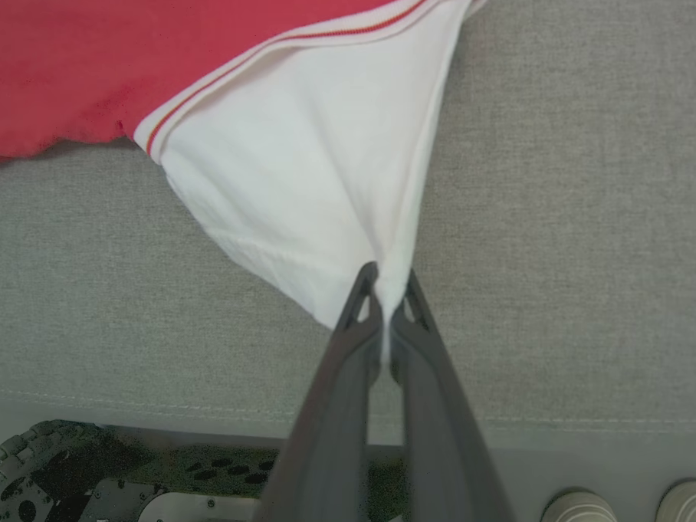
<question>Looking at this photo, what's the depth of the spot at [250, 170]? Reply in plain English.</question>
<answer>Its depth is about 159 mm.</answer>
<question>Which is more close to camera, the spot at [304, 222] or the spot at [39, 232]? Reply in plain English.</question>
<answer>I'd say the spot at [304, 222].</answer>
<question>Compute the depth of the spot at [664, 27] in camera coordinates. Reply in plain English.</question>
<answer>Looks like 151 mm.</answer>
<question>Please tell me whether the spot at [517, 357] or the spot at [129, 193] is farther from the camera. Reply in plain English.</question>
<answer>The spot at [129, 193] is the more distant one.</answer>
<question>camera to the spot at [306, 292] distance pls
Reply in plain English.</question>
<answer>Approximately 144 mm.</answer>
